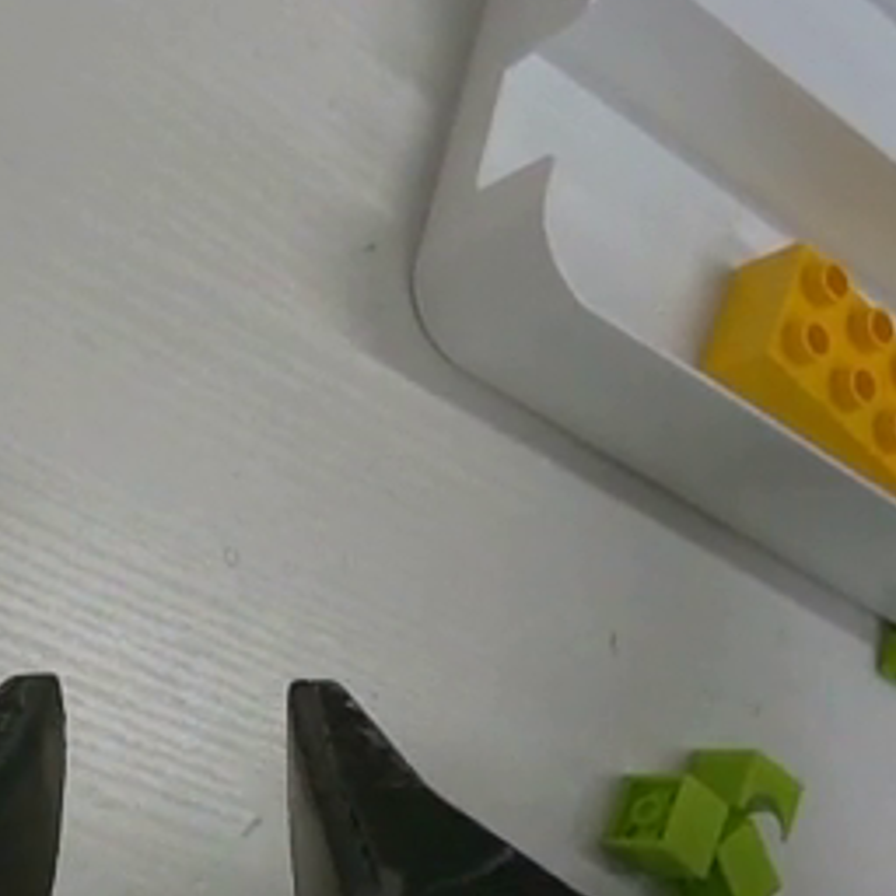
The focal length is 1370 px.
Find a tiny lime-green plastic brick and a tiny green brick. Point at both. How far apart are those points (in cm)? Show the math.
Tiny lime-green plastic brick: at (747, 782), depth ≈ 26.8 cm
Tiny green brick: at (670, 820), depth ≈ 25.7 cm
Difference across the image ≈ 1.9 cm
Depth difference = 26.8 − 25.7 = 1.1 cm
Total distance = √(difference across the image² + depth difference²) = √(1.9² + 1.1²) = 2.2 cm
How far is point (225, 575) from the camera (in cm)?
23.2
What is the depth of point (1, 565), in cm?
21.2
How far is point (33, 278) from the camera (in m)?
0.222
